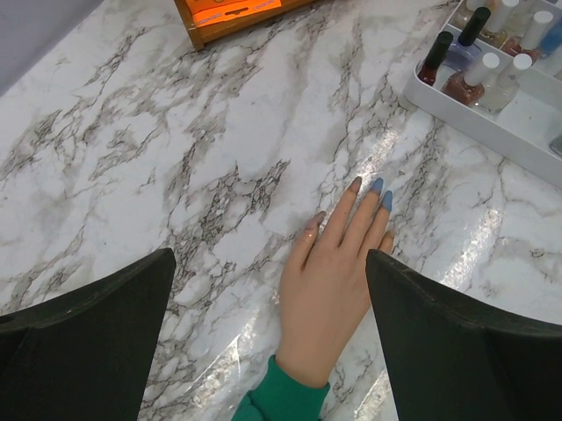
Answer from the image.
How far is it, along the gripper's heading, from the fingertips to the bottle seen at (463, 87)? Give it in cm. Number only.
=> 23
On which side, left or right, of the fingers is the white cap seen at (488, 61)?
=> right
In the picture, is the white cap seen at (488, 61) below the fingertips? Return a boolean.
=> false
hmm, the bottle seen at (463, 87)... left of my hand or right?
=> right
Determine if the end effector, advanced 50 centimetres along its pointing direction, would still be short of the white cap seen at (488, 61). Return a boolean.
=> false
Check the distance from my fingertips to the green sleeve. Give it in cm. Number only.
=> 17
